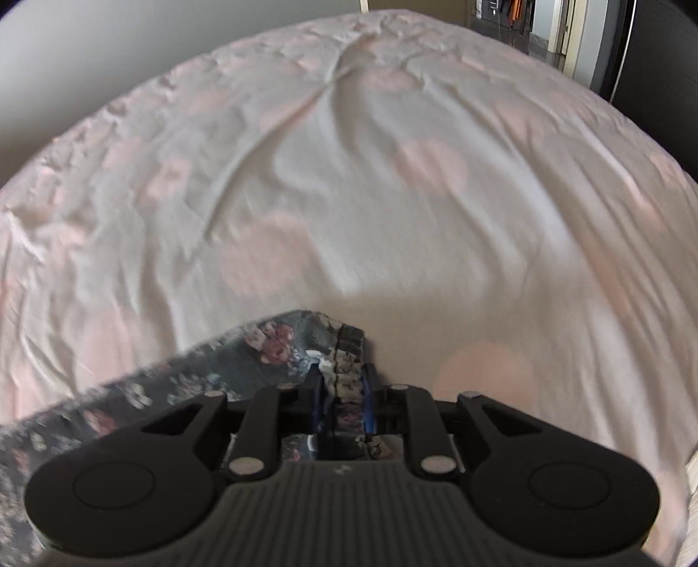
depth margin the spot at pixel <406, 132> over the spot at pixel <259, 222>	40 millimetres.
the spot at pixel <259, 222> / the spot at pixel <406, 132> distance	167 millimetres.
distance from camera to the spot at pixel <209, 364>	179 millimetres.
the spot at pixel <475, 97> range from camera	322 millimetres.
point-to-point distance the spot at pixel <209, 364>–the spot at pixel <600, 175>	391 millimetres.
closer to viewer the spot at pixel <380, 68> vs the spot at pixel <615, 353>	The spot at pixel <615, 353>.
